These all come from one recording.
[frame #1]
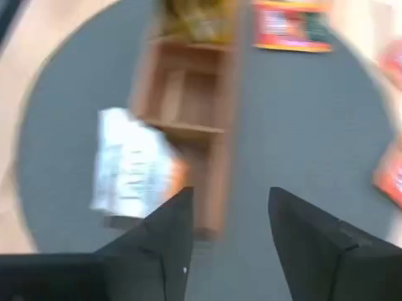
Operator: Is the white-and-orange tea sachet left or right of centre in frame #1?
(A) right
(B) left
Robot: (B)
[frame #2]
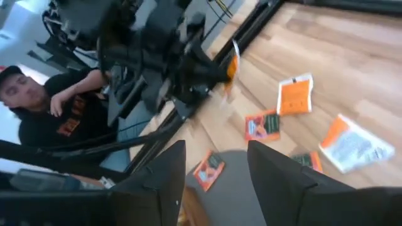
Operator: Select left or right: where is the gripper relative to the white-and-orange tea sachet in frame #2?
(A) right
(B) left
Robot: (B)
